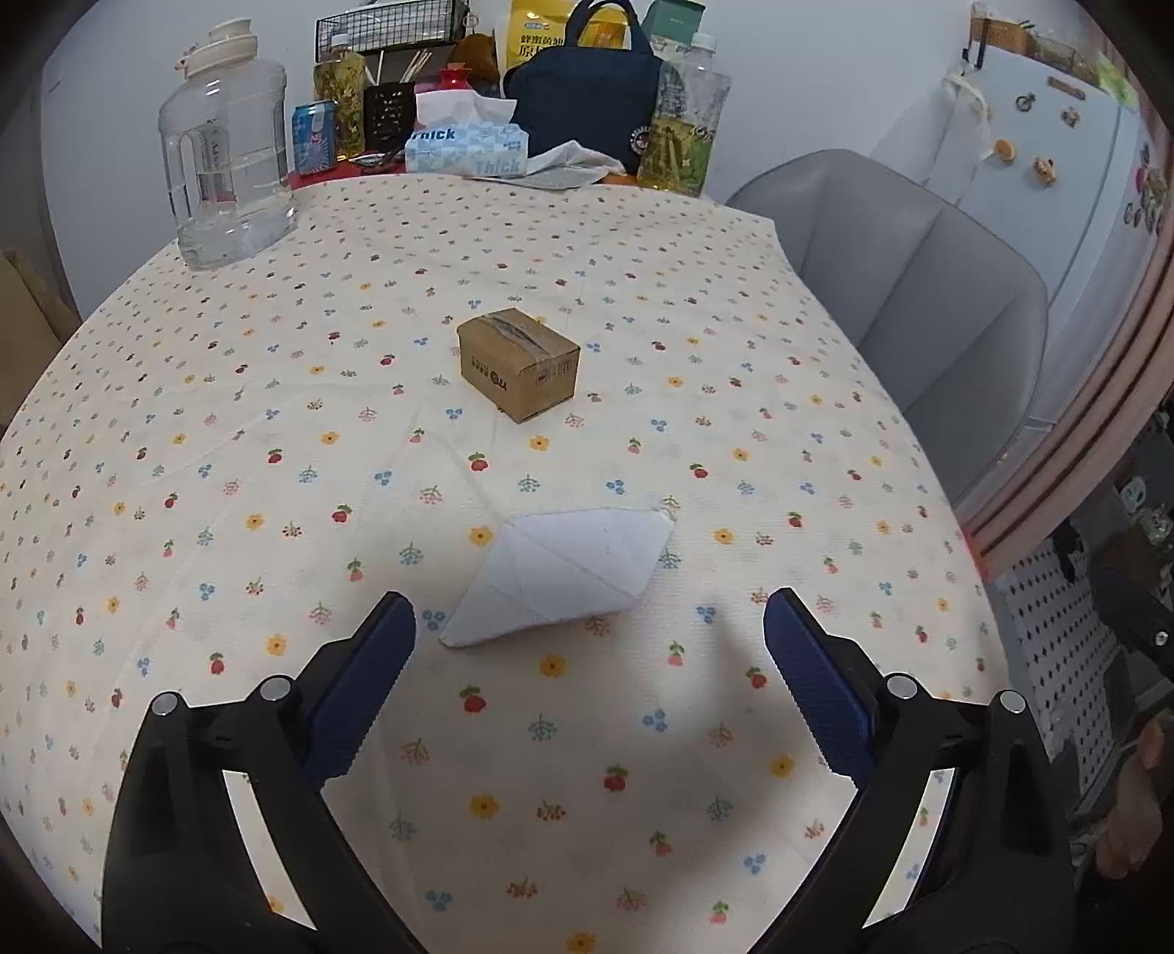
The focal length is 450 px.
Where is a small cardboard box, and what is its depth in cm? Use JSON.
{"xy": [523, 365], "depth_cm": 16.6}
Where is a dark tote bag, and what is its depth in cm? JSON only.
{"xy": [596, 97], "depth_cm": 43.4}
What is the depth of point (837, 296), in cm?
50.3
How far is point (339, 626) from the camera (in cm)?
11.9
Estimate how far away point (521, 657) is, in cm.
12.5
